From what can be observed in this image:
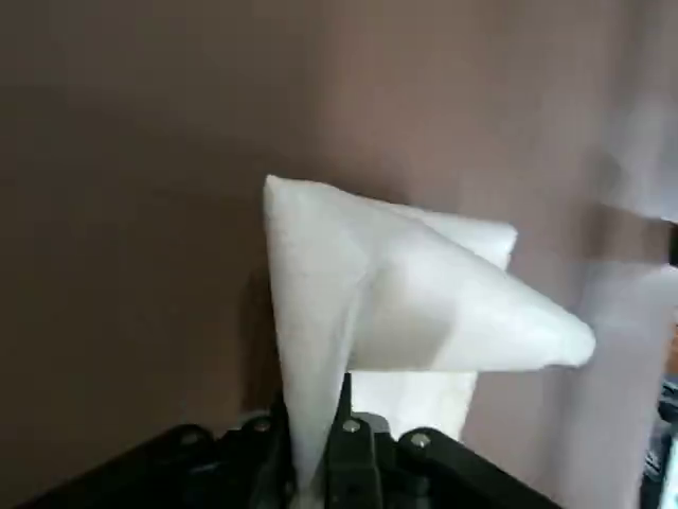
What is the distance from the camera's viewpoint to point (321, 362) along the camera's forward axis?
138 mm

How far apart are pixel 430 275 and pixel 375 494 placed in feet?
0.393

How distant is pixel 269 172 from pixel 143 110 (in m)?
0.056

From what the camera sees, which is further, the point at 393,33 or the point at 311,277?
the point at 393,33

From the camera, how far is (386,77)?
0.227 meters

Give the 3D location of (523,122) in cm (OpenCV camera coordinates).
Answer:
(15.2, -11.4, 33.9)

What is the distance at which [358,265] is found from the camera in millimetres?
160

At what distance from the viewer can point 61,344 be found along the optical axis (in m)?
0.138

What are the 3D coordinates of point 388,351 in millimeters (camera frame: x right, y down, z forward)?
(21, 41, 186)

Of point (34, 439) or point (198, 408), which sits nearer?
point (34, 439)

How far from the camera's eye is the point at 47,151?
0.129 meters

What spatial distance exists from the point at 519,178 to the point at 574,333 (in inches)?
6.27

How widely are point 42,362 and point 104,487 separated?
7.1cm

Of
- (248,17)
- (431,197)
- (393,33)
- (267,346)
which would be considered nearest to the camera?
(248,17)

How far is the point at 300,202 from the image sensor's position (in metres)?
0.154

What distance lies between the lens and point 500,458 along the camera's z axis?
403 millimetres

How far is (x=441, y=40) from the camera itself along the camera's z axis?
0.832 ft

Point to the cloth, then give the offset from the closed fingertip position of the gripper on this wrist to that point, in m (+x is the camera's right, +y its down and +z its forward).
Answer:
(404, 296), offset (0.036, -0.035, 0.024)
